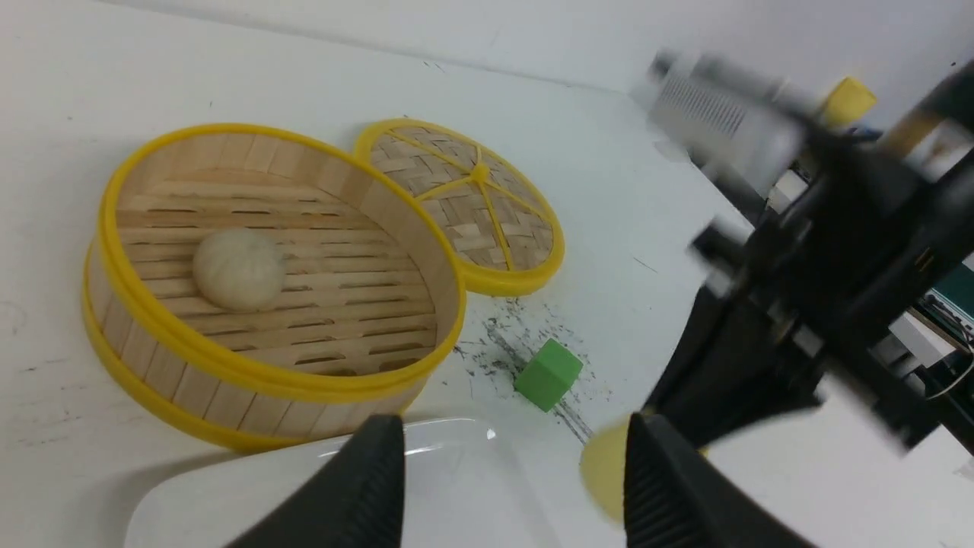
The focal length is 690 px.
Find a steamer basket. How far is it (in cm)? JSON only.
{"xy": [265, 379], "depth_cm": 35.1}
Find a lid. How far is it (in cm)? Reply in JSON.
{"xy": [488, 208], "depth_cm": 62.2}
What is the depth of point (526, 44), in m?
0.930
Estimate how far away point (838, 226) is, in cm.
26.7
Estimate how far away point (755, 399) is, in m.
0.290
